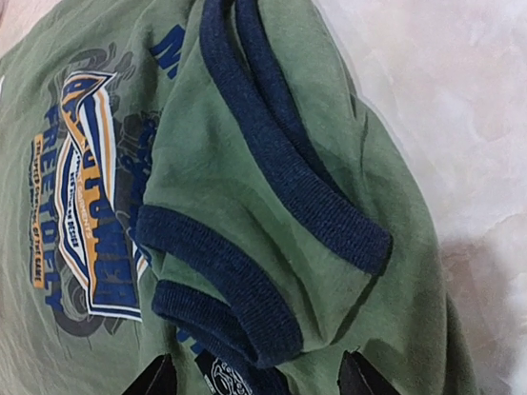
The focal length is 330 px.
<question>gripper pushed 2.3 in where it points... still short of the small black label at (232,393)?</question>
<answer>no</answer>
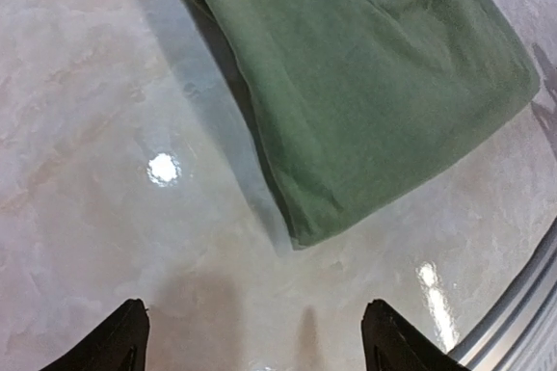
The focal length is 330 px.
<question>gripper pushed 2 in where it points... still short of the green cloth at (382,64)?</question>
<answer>yes</answer>
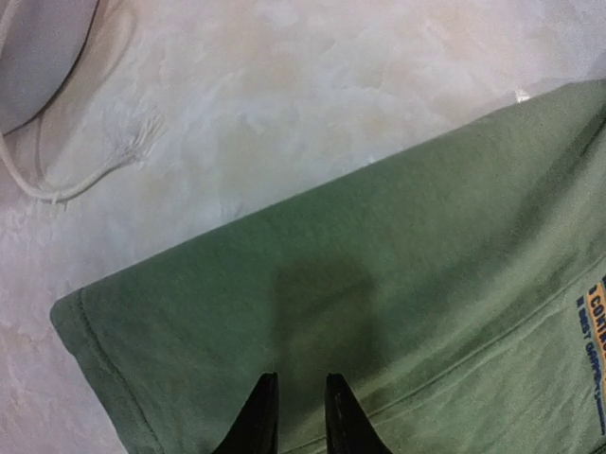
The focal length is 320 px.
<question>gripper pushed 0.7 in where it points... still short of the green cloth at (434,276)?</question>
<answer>yes</answer>
